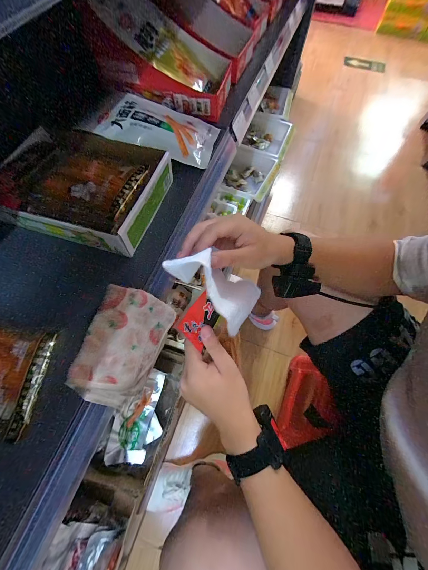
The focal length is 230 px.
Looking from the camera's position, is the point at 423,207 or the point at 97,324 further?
the point at 423,207

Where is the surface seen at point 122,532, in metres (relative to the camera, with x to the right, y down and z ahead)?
(-0.186, 0.504, 0.473)

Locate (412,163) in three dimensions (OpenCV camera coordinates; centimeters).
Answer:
(117.9, -72.5, 138.2)

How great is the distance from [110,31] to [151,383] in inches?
27.73

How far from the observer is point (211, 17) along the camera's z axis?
2.140 feet

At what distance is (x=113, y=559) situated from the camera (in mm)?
449

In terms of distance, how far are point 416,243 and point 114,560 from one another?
0.768 m

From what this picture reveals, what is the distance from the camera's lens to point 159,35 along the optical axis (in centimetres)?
50.2

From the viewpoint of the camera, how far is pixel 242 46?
2.452ft

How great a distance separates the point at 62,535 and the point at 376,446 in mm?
609

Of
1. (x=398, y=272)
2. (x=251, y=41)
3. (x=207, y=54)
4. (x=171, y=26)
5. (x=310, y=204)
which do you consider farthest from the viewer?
(x=310, y=204)

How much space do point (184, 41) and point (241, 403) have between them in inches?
29.65

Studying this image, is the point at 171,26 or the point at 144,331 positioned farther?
the point at 171,26

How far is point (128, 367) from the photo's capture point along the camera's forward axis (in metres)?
0.302

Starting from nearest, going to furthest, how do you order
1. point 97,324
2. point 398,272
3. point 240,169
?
point 97,324, point 398,272, point 240,169

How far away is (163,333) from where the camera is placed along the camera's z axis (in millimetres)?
360

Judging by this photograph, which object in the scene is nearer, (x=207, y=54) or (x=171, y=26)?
(x=171, y=26)

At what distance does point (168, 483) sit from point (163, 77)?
95.0cm

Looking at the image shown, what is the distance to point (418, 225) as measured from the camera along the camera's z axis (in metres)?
1.210

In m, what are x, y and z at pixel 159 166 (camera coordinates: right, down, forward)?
(-0.090, -0.198, 0.387)

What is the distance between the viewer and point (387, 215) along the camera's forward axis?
1230mm

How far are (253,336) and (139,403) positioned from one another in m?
0.467

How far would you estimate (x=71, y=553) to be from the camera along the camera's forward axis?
468 millimetres
